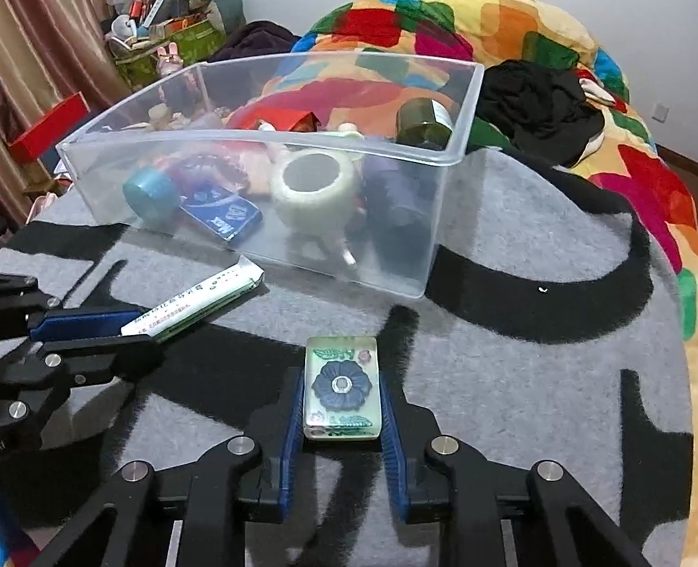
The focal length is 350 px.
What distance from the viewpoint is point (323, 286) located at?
161 millimetres

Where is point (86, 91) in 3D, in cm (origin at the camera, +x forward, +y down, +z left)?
(120.4, -99.9, 132.6)

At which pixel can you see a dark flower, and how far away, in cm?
(343, 388), 11.1 cm

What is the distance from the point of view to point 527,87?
19.56 inches

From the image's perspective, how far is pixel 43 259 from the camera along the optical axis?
7.86 inches

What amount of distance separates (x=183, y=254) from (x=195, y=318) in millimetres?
56

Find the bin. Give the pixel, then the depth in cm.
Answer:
[254,142], 11.6 cm

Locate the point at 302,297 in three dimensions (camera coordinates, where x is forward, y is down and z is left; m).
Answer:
(0.157, 0.006, 0.021)

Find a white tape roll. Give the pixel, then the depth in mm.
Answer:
(316,190), 125 mm

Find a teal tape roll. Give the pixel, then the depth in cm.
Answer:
(150, 194), 16.7 cm

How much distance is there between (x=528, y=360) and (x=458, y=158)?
87 millimetres

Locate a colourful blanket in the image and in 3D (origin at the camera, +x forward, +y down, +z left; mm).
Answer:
(458, 26), at (611, -587, -254)

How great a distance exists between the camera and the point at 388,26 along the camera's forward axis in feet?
2.032

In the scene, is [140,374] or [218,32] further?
[218,32]

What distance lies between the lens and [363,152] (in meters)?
0.105

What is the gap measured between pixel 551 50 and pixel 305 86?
693mm

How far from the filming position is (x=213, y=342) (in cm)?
14.3

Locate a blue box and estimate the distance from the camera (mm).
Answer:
(223, 215), 159 mm

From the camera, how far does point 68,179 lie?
0.660m

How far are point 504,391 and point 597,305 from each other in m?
0.074

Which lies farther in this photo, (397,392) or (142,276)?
(142,276)

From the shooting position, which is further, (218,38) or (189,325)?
(218,38)

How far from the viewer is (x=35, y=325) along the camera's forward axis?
10.5 cm
